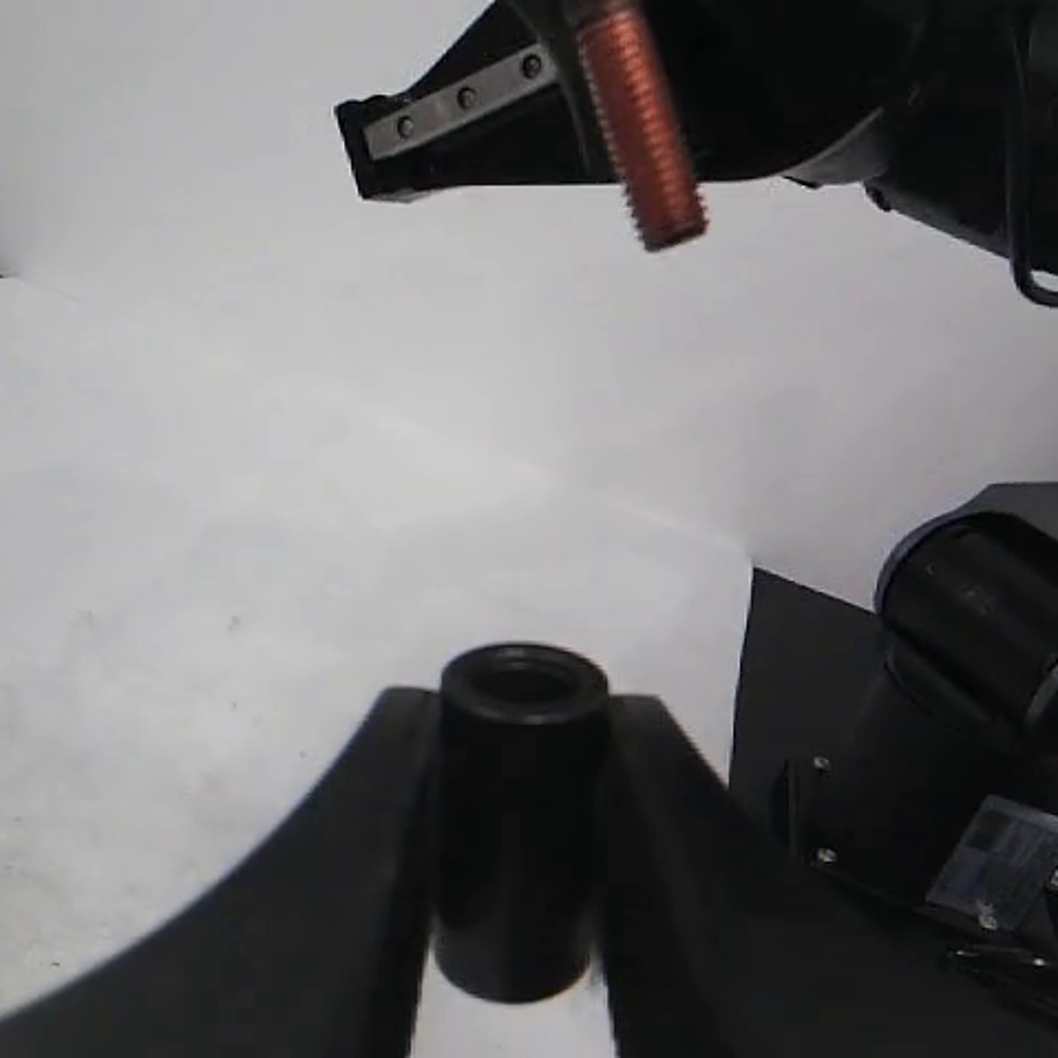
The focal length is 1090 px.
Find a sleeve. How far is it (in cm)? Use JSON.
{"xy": [513, 851], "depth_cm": 10.6}
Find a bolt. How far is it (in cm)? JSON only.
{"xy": [643, 133], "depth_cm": 12.8}
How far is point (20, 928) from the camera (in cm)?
34.9
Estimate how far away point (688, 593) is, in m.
0.684
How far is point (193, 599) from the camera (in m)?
0.532
